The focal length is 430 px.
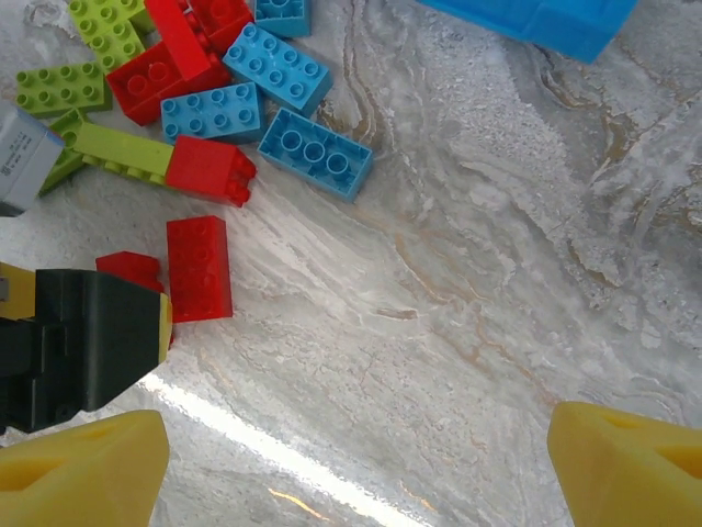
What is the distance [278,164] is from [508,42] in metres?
0.17

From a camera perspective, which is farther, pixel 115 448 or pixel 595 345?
pixel 595 345

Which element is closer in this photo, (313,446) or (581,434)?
(581,434)

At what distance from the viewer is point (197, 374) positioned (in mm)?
274

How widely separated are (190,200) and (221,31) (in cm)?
11.0

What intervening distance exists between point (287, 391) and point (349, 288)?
75 mm

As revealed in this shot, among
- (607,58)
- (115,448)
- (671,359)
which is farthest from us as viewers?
(607,58)

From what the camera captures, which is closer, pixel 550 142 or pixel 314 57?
pixel 550 142

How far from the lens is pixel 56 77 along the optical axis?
0.967 ft

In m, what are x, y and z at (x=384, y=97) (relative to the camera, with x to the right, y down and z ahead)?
(0.021, -0.109, 0.280)

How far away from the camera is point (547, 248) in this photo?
0.856 feet

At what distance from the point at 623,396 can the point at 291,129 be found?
258 mm

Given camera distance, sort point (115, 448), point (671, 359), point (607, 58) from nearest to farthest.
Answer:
point (115, 448) → point (671, 359) → point (607, 58)

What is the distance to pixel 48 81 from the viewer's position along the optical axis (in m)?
0.29

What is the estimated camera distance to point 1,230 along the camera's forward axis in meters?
0.30

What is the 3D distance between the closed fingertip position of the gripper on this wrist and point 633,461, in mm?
51

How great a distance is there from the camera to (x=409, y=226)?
271 millimetres

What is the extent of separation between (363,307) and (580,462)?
190mm

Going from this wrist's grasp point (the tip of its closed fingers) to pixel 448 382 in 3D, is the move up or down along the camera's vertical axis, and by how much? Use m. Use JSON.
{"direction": "down", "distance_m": 0.036}

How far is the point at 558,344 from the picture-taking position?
0.836 feet

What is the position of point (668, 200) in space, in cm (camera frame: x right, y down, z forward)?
(19.1, -3.9, 25.7)

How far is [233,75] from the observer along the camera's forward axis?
283mm

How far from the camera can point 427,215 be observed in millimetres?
270

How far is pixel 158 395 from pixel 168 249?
9.5cm

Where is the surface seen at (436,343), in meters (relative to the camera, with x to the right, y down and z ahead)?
(0.051, 0.048, 0.262)

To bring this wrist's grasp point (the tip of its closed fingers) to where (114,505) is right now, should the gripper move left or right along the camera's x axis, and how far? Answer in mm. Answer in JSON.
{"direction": "left", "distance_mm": 43}

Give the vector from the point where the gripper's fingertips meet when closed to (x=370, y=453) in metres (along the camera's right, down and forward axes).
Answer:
(0.010, 0.080, 0.166)
